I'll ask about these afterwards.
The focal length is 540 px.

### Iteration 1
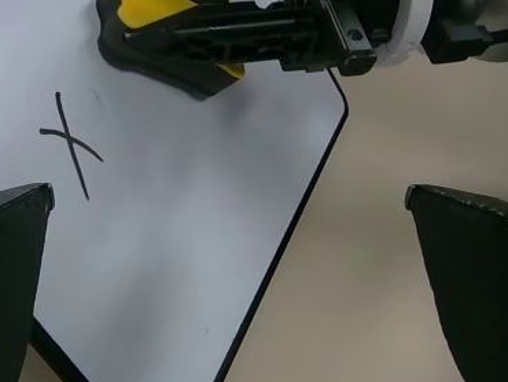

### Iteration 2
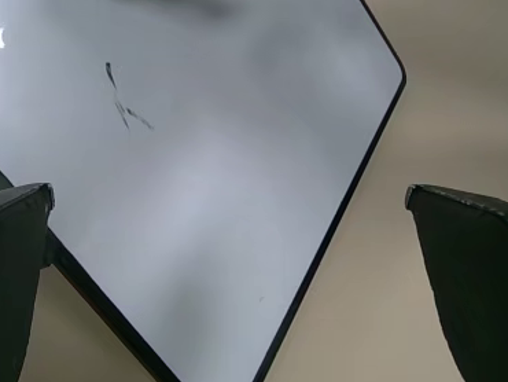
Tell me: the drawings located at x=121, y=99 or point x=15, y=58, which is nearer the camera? Point x=15, y=58
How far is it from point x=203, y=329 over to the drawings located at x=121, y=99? Roughly 3.5 inches
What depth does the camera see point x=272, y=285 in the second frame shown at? Roughly 9.1 inches
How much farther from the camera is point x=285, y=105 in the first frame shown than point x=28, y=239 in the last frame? 9.0 inches
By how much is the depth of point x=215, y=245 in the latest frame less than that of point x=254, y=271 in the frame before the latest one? 1.7 inches
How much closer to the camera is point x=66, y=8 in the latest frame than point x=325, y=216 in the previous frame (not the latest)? 5.1 inches
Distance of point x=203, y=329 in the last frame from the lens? Roughly 7.8 inches
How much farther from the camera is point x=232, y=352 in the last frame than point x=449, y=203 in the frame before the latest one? 4.4 inches
